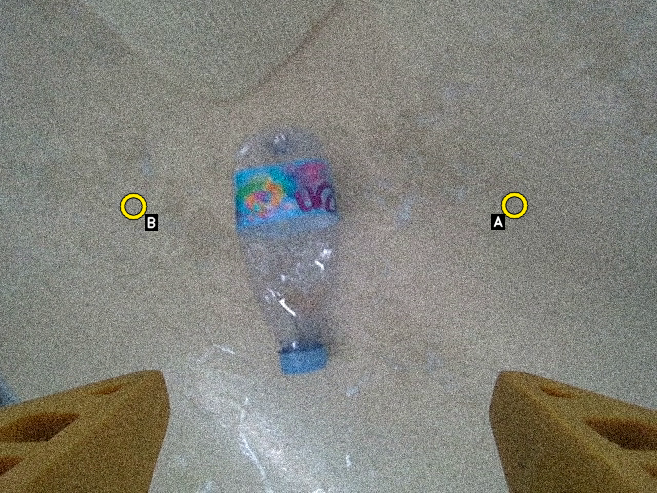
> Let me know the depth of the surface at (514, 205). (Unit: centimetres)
28.3 centimetres
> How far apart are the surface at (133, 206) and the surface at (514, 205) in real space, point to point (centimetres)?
30.3 centimetres
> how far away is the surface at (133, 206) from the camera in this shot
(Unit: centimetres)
34.4 centimetres
